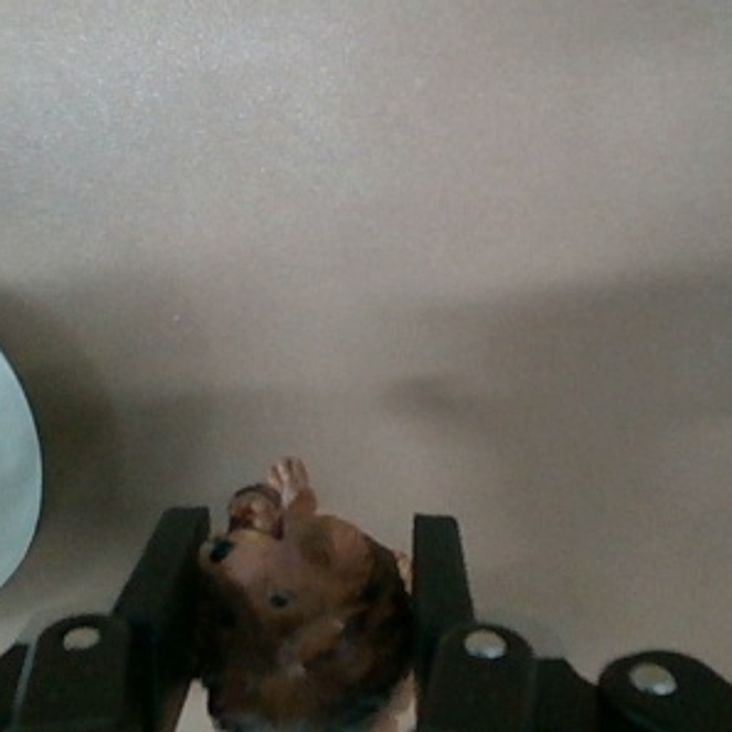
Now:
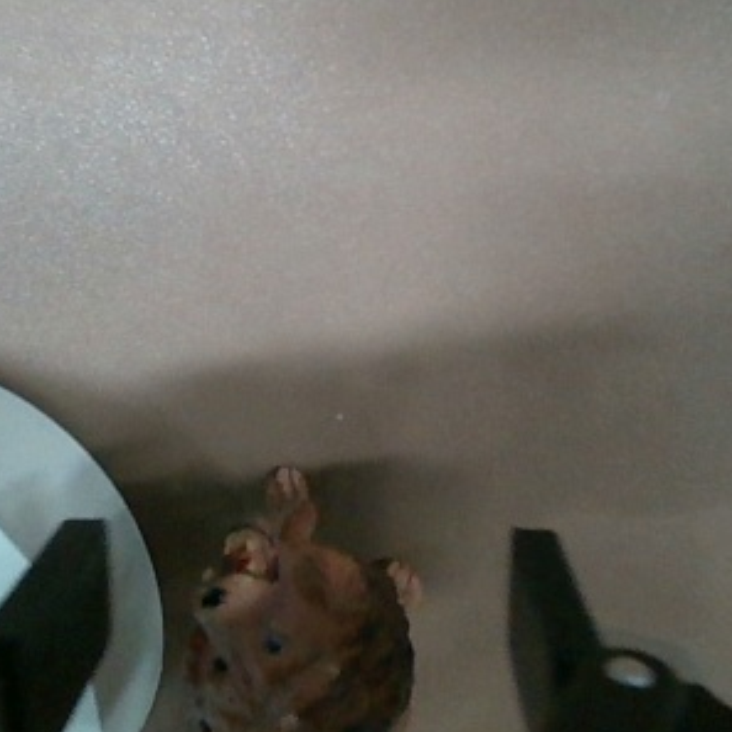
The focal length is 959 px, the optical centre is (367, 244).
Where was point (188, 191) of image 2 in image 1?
[76, 136]
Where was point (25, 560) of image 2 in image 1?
out of view
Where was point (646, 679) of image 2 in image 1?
on the gripper
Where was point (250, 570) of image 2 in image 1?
moved
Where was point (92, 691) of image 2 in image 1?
out of view
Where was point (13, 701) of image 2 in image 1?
on the gripper
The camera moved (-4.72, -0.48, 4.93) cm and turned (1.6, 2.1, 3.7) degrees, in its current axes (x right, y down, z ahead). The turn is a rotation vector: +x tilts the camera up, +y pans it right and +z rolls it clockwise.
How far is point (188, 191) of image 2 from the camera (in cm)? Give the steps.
Same point in image 1: (76, 136)
Lens distortion: small
With the camera's turn undone = (76, 136) rotated by (-1.6, -2.1, -3.7) degrees = (32, 182)
Parallax in x = 32 - 188 = -156 px
Pixels from centre = 32 - 367 = -335 px
Depth = (focal length * move right - pixels from centre * move ahead) / parallax = (959 * (-4.72) - (-335) * 4.93) / (-156) = (-4526.48 - (-1651.55)) / (-156) = -2874.93 / (-156) = 18.4 cm
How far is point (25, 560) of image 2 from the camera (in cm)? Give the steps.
Same point in image 1: out of view, so can't triangulate
Depth ≈ 16.9 cm
